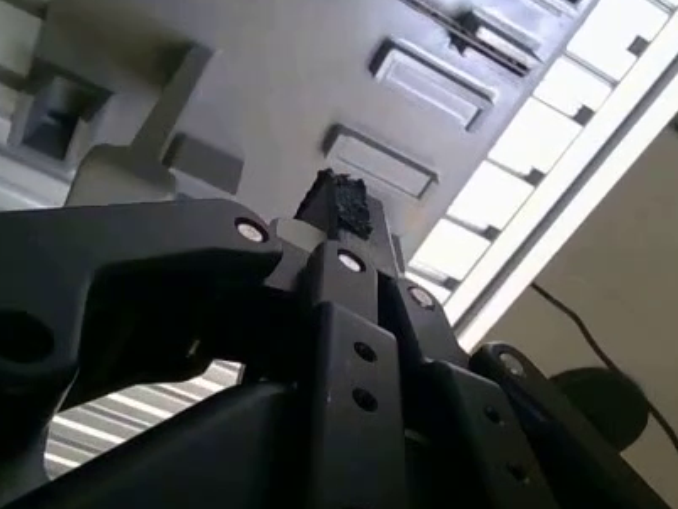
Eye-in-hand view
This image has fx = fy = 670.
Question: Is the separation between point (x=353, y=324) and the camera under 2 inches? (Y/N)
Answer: N.

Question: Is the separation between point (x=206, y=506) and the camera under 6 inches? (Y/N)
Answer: Y.

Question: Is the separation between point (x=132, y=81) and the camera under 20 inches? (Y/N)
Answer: Y.

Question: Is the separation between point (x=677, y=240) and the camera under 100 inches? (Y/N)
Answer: Y.

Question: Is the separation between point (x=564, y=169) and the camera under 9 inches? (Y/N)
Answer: N.

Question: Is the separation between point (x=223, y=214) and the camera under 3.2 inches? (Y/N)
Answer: N.

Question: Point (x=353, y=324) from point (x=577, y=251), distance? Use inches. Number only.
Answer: 53.0

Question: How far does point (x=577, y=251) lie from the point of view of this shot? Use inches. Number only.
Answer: 53.4

